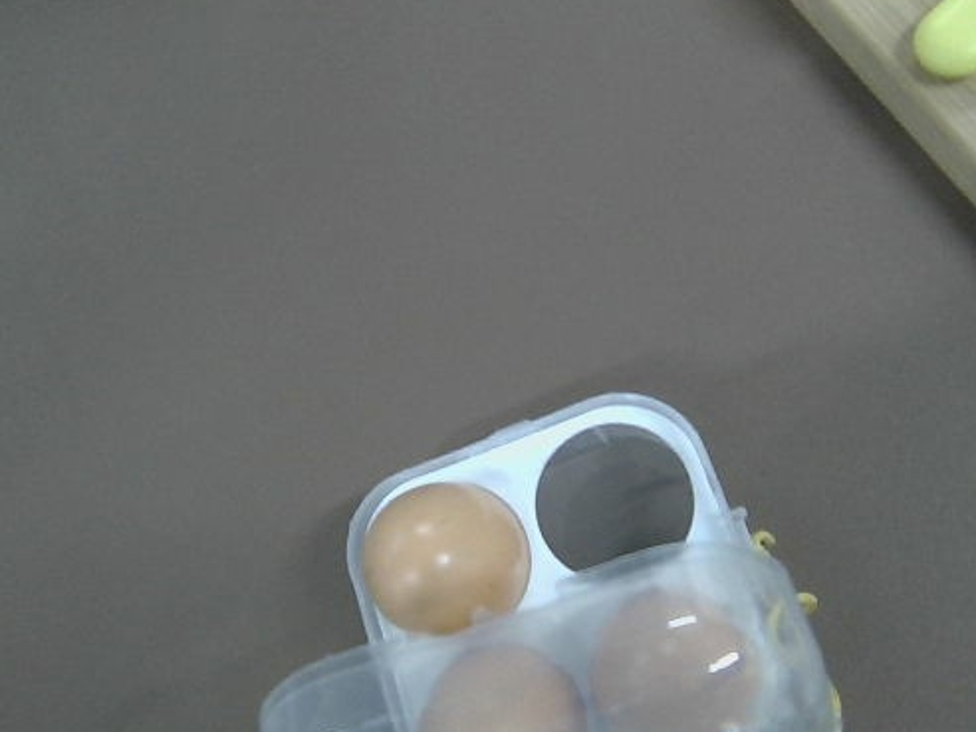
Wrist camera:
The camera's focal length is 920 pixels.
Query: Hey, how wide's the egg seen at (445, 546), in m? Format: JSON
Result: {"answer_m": 0.043}
